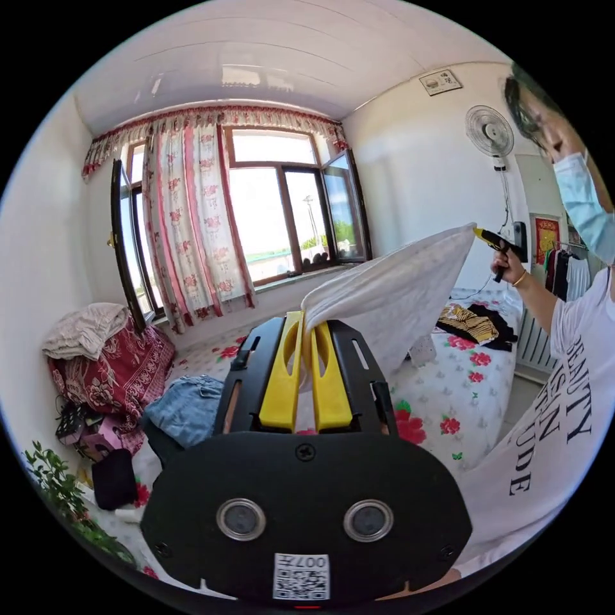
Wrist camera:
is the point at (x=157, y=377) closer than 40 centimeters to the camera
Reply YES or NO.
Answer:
NO.
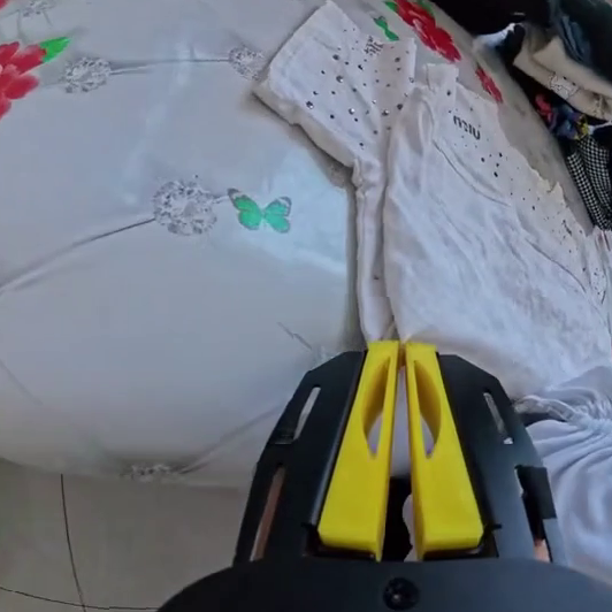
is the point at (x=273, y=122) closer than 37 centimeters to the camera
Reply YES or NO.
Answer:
YES.
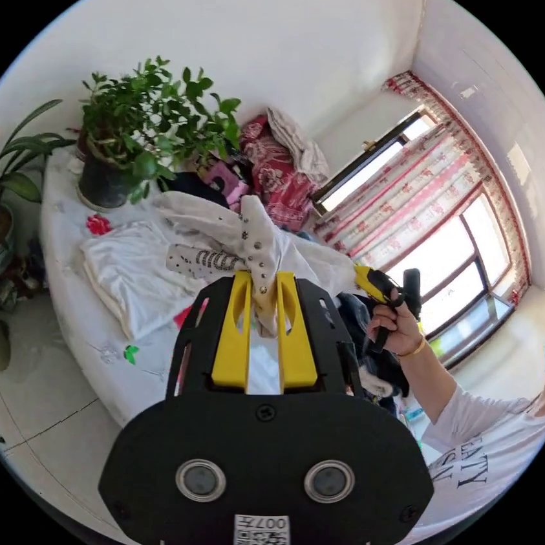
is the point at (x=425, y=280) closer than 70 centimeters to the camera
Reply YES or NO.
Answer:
NO.
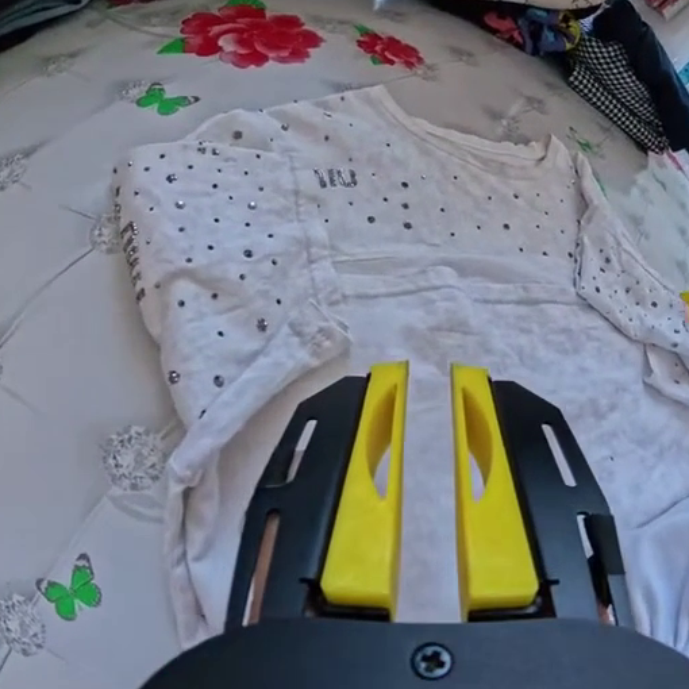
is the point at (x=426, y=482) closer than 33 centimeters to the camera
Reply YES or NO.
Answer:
YES.
